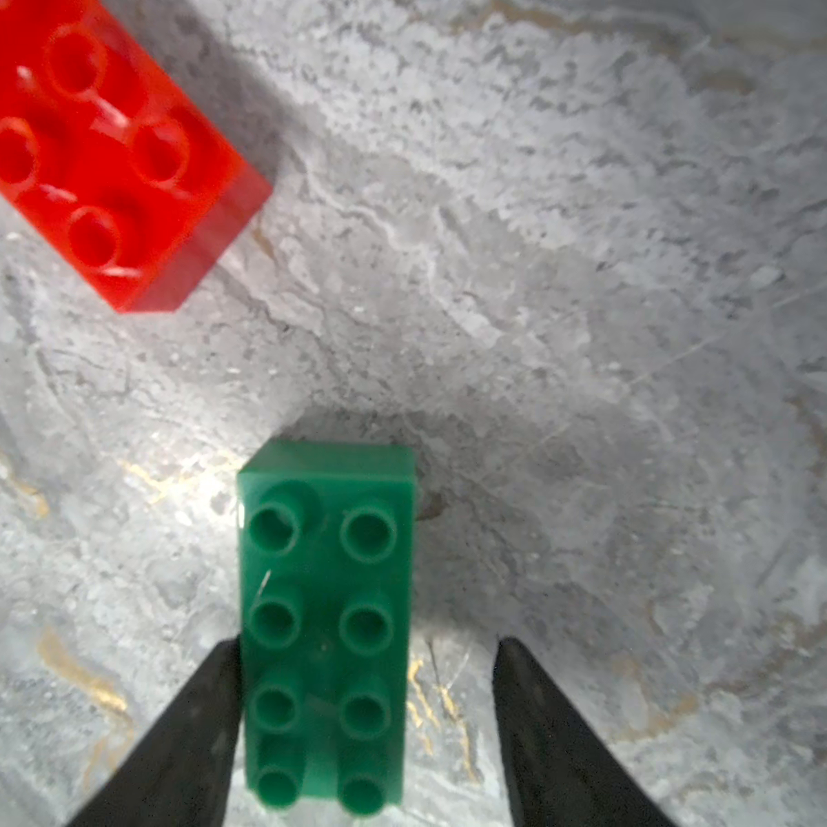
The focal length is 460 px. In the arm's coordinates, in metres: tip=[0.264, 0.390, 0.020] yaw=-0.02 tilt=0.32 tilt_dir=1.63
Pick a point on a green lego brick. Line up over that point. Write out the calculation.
Green lego brick: at (325, 624)
Going straight down, the gripper lands at: (374, 669)
Offset right in the picture ~ -0.008 m
Offset up in the picture ~ 0.016 m
Picture right, in the arm's axes = (cos(yaw), sin(yaw)) = (cos(-0.02), sin(-0.02)) = (1.000, -0.020)
Picture up, in the arm's axes = (-sin(yaw), cos(yaw)) = (0.020, 1.000)
Move = offset right * picture right + offset up * picture up = -0.008 * (1.000, -0.020) + 0.016 * (0.020, 1.000) = (-0.008, 0.016) m
Target = tip + move = (0.264, 0.390) + (-0.008, 0.016) = (0.256, 0.406) m
Length of the move = sqrt((-0.008)**2 + 0.016**2) = 0.018 m
Lined up to begin with (within 0.02 m)? 0.018 < 0.02, so yes
